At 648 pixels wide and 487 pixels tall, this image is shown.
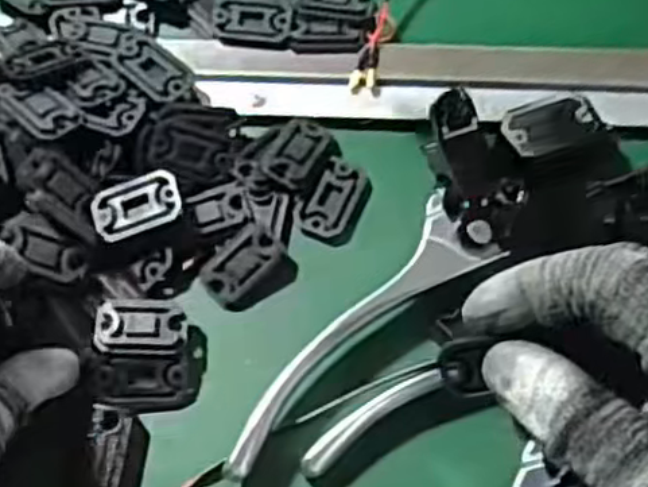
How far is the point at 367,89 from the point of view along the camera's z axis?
0.417 meters

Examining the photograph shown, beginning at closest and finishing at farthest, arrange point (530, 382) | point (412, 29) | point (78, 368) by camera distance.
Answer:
point (530, 382) < point (78, 368) < point (412, 29)

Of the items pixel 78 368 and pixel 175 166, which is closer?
pixel 78 368

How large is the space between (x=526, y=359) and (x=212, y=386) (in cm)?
15.2

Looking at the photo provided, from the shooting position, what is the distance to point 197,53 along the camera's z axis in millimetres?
424

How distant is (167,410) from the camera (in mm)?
365

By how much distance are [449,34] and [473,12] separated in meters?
0.018

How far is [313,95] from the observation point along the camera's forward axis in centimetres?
41.5

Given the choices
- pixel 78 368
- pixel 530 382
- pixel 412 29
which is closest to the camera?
pixel 530 382

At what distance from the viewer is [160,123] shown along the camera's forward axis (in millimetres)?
390

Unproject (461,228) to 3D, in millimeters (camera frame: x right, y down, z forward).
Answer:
(56, -6, 373)

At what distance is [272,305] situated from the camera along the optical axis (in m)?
0.384

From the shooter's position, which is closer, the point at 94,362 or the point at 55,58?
the point at 94,362

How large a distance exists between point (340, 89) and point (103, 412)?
6.99 inches

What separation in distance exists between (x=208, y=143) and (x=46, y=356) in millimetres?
117

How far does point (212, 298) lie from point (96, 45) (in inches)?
5.12

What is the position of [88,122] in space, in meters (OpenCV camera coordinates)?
(-0.101, -0.052, 0.385)

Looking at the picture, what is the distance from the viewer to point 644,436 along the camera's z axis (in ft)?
0.789

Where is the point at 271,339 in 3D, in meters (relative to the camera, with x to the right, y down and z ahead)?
(-0.022, 0.040, 0.379)

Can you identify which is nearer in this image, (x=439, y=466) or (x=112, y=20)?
(x=439, y=466)

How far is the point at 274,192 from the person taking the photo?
0.399m

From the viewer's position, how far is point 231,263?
0.384 meters

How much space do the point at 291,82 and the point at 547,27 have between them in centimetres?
13.7
